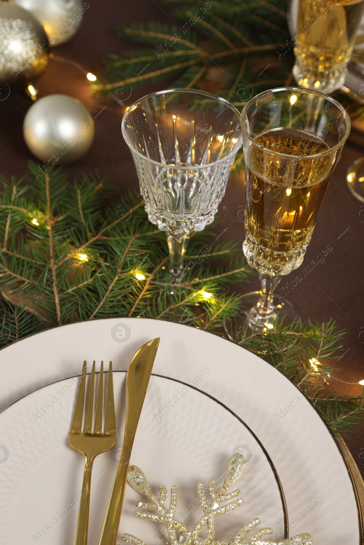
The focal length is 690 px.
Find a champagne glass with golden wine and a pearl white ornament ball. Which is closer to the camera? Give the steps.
Champagne glass with golden wine: at (285, 189), depth ≈ 44.0 cm
Pearl white ornament ball: at (58, 129), depth ≈ 61.3 cm
Compare the depths: 44.0 < 61.3
Answer: champagne glass with golden wine
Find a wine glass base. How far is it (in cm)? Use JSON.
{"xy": [259, 320], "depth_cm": 53.5}
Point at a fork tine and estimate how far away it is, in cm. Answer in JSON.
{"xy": [100, 402], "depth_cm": 40.6}
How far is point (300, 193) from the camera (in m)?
0.442
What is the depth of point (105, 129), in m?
0.664
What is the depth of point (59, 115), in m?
0.614
